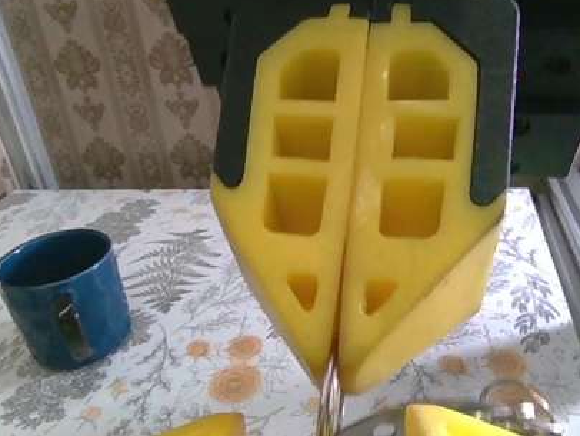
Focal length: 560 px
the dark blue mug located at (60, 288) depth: 0.40 m
